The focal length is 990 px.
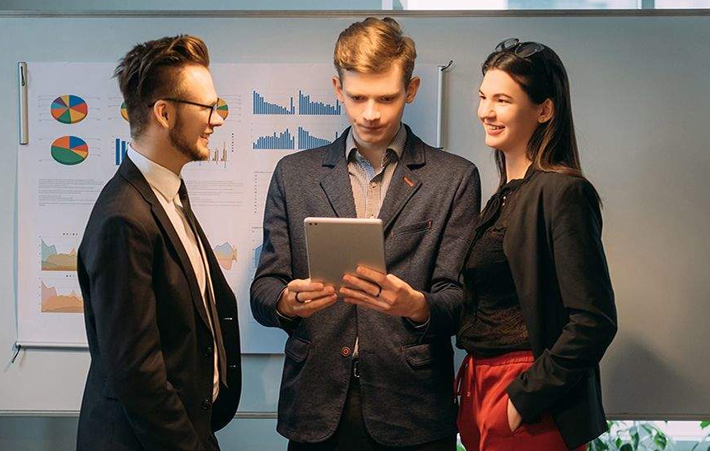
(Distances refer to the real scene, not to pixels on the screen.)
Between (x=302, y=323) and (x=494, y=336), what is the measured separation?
48cm

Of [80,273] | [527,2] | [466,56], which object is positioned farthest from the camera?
[527,2]

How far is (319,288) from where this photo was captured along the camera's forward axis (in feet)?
7.45

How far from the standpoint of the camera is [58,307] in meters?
3.11

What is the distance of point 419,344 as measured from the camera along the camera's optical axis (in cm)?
242

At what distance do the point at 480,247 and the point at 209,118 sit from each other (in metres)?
0.70

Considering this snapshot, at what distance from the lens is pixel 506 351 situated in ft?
7.45

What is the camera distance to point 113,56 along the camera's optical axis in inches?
122

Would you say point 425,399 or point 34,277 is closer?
point 425,399

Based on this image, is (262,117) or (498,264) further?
(262,117)

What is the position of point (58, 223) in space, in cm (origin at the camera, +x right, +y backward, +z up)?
(-94, -311, 1)

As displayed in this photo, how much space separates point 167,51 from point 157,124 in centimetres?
16

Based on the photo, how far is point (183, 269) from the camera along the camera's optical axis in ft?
6.55

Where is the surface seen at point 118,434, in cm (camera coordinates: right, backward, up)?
(-47, -195, -42)

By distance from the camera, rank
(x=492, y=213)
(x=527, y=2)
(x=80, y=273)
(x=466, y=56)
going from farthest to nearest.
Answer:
1. (x=527, y=2)
2. (x=466, y=56)
3. (x=492, y=213)
4. (x=80, y=273)

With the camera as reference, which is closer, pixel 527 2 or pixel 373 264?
pixel 373 264

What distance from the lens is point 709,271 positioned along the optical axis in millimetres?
3140

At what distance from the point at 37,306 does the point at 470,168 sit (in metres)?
1.49

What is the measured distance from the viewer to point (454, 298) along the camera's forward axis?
7.69 ft

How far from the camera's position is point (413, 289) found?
235 cm

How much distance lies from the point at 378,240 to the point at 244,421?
176 cm

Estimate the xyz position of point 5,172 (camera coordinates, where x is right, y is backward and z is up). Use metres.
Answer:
(-1.11, -3.11, 0.17)

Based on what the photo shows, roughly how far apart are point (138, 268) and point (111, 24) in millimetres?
1468
